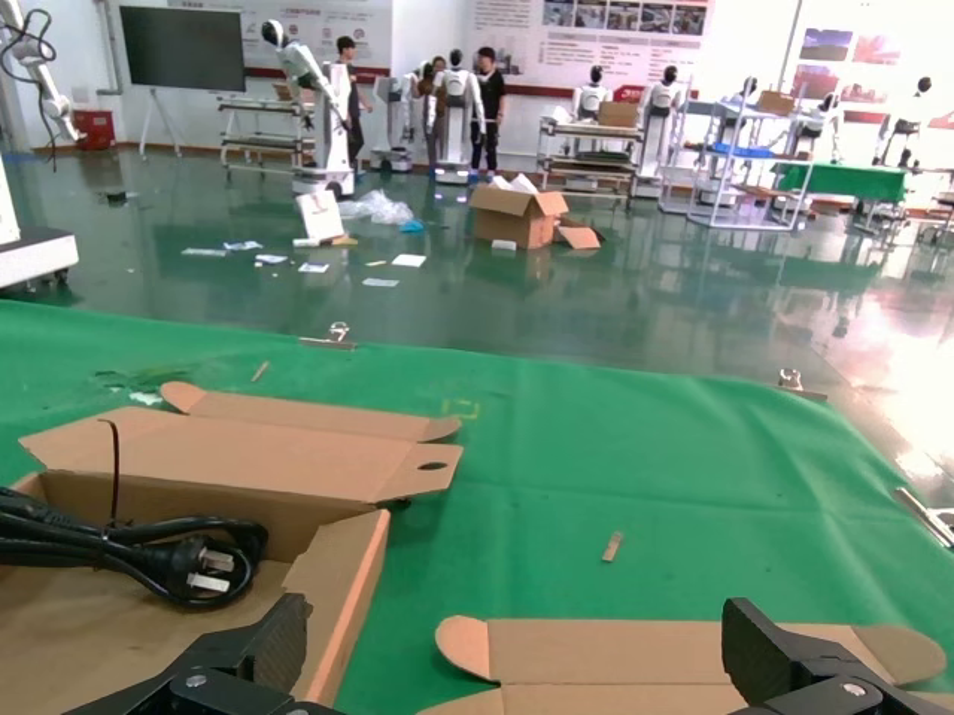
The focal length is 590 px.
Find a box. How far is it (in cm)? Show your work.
Position in the image: (517, 216)
Edge pixels: (475, 215), (553, 222)
Span in pixels = sqrt((553 - 475)^2 + (222 - 215)^2) = 78 px
True span: about 55.5 cm
Distance = focal length * true span / span in pixels = 590 * 55.5 / 78 = 419.8 cm
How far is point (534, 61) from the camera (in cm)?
521.8
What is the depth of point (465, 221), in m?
4.540
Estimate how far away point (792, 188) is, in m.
4.614
